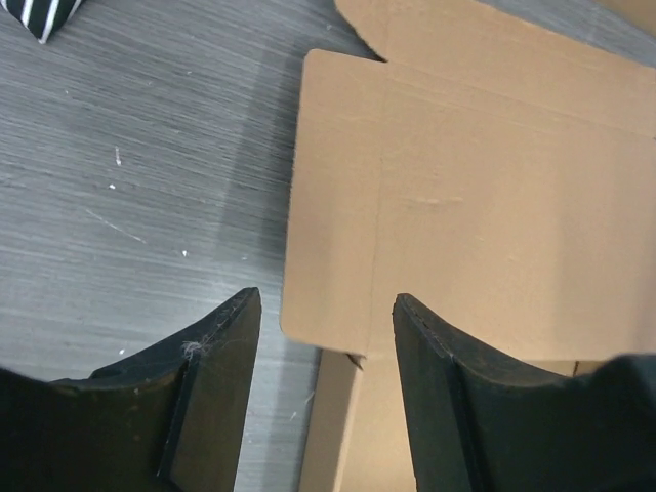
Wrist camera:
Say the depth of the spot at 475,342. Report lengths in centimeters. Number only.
9.4

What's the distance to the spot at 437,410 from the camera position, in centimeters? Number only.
8.7

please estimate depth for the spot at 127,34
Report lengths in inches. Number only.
8.6

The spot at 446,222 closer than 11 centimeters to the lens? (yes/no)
no

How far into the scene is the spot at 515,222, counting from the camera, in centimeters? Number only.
27.2

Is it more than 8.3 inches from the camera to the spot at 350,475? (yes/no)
yes

